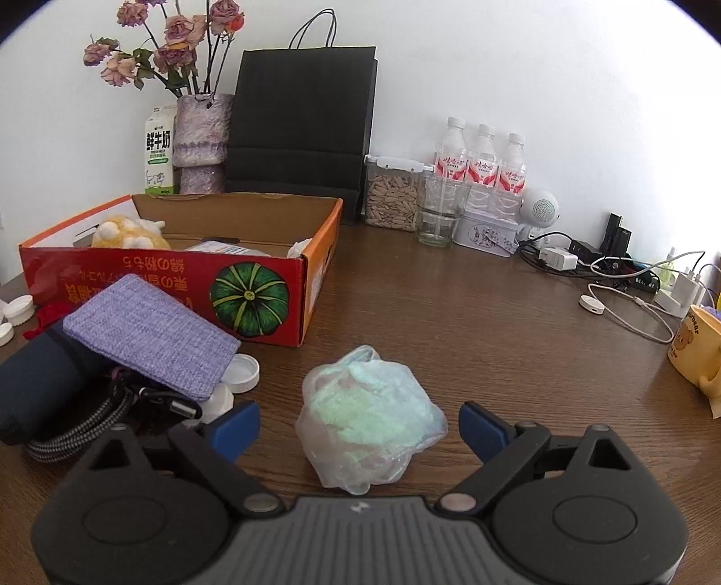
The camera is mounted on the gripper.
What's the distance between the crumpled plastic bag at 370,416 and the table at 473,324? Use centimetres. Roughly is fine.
22 centimetres
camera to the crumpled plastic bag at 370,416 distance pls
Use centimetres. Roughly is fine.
13 centimetres
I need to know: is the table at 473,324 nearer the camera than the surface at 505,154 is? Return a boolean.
True
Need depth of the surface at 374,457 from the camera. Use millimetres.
129 millimetres
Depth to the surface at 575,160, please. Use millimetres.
553 millimetres
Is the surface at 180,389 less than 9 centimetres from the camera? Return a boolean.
False
